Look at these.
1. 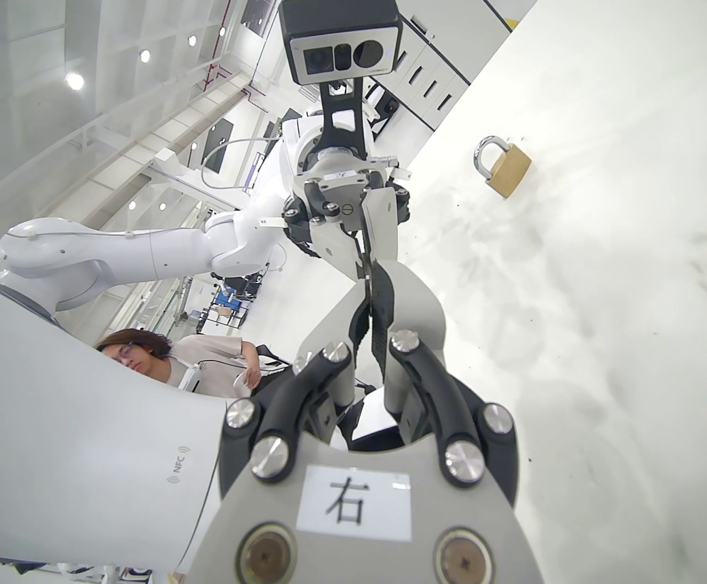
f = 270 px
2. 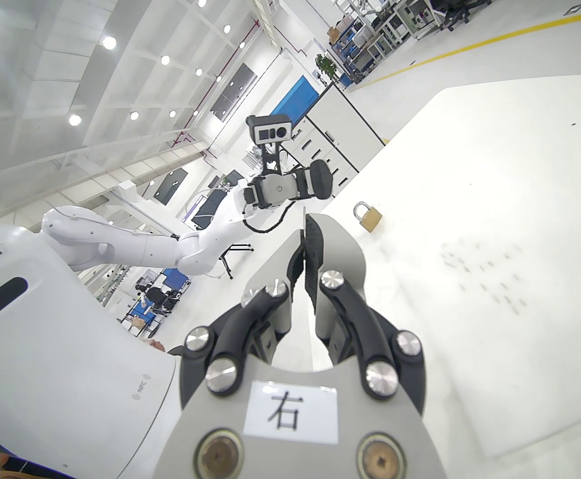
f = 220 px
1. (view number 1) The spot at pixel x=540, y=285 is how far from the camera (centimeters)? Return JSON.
{"value_cm": 21.4}
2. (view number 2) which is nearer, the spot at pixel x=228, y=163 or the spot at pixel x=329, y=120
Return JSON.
{"value": "spot at pixel x=329, y=120"}
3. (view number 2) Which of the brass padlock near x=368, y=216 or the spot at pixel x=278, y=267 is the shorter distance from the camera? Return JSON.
{"value": "spot at pixel x=278, y=267"}
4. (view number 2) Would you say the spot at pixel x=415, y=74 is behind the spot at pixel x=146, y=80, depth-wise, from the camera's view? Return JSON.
{"value": false}
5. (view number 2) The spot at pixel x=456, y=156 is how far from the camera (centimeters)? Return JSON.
{"value_cm": 36.5}
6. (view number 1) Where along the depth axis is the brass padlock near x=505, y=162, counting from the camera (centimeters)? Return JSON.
{"value_cm": 26.1}
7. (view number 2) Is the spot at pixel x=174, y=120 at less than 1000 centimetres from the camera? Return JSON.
{"value": true}
